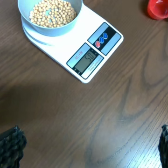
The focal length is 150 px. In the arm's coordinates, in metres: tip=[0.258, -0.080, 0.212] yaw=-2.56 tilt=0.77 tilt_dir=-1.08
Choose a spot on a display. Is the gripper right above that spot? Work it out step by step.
Display: at (85, 58)
Where the gripper would land: (82, 134)
Error right in the image: about 0.000 m
Error up in the image: about 0.157 m
Image right, in the arm's axes = (cos(yaw), sin(yaw)) = (cos(-2.56), sin(-2.56)) = (-0.836, -0.549)
Image up, in the arm's axes = (-sin(yaw), cos(yaw)) = (0.549, -0.836)
Move = error right * image right + error up * image up = 0.000 * (-0.836, -0.549) + 0.157 * (0.549, -0.836) = (0.086, -0.131) m
New position = tip + move = (0.258, -0.080) + (0.086, -0.131) = (0.344, -0.211) m
Distance to move = sqrt(0.086^2 + (-0.131)^2) = 0.157 m
Lined up (within 0.02 m)? 0.157 >= 0.02, so no
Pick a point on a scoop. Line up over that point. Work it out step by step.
Scoop: at (159, 8)
Where the gripper would land: (82, 134)
Error right in the image: about 0.190 m
Error up in the image: about 0.316 m
Image right, in the arm's axes = (cos(yaw), sin(yaw)) = (cos(-2.56), sin(-2.56)) = (-0.836, -0.549)
Image up, in the arm's axes = (-sin(yaw), cos(yaw)) = (0.549, -0.836)
Move = error right * image right + error up * image up = 0.190 * (-0.836, -0.549) + 0.316 * (0.549, -0.836) = (0.015, -0.368) m
New position = tip + move = (0.258, -0.080) + (0.015, -0.368) = (0.273, -0.448) m
Distance to move = sqrt(0.015^2 + (-0.368)^2) = 0.368 m
Lined up before moving (within 0.02 m)? 0.368 >= 0.02, so no
